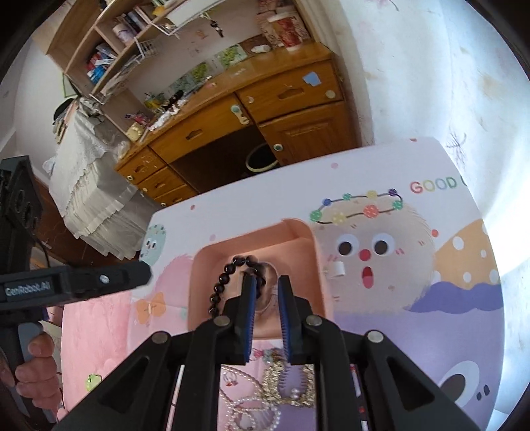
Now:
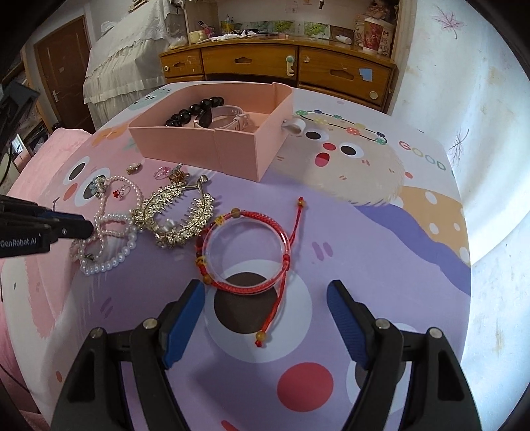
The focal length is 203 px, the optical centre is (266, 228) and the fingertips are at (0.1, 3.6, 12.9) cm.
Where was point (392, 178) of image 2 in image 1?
[425, 253]
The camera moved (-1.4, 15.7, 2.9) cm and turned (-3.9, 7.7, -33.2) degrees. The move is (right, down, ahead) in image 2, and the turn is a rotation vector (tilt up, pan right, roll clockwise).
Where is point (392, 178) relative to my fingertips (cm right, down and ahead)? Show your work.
Same point in image 1: (425, 253)
Lens distortion: too large to triangulate
Estimated depth ≈ 17.7 cm
Right of the camera ≈ 13.1 cm
Down from the camera ≈ -5.1 cm
Offset = (right, down, depth) - fingertips = (13.1, -5.1, 17.7) - (0.1, 3.6, 12.9) = (13.0, -8.7, 4.8) cm
Between the fingers? no
